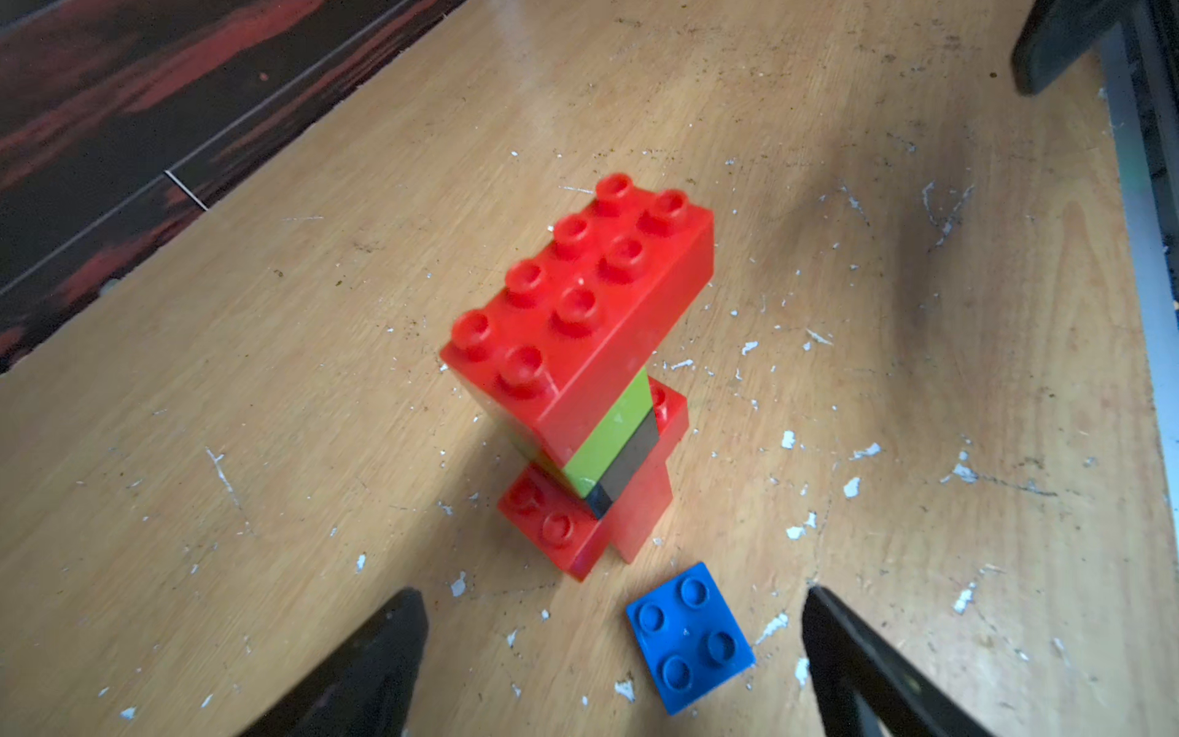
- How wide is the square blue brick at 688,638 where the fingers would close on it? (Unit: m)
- Approx. 0.032 meters
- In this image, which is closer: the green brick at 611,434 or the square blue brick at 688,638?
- The green brick
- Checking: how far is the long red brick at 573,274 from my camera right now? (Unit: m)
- Approx. 0.090 meters
